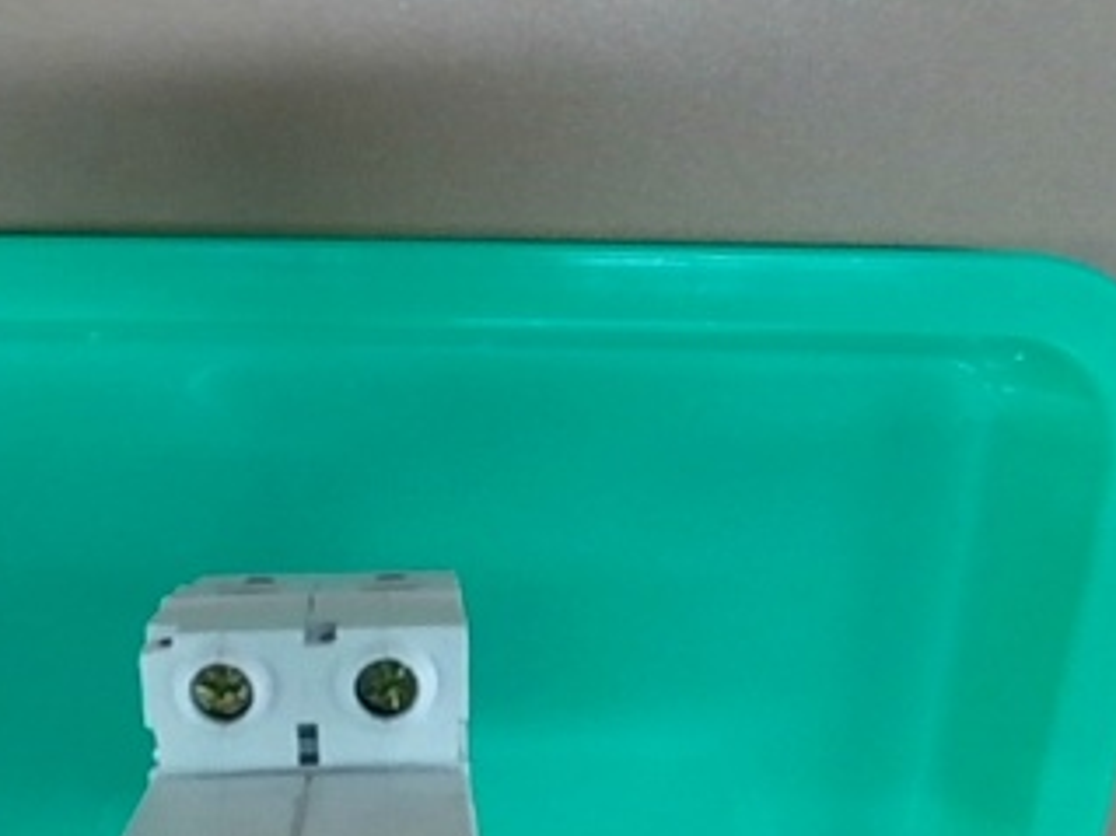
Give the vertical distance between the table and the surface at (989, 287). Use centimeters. 2.6 cm
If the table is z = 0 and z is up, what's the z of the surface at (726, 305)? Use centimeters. 2.7 cm
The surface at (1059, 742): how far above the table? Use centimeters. 3.0 cm
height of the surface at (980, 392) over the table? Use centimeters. 0.0 cm
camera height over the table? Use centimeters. 25.4 cm
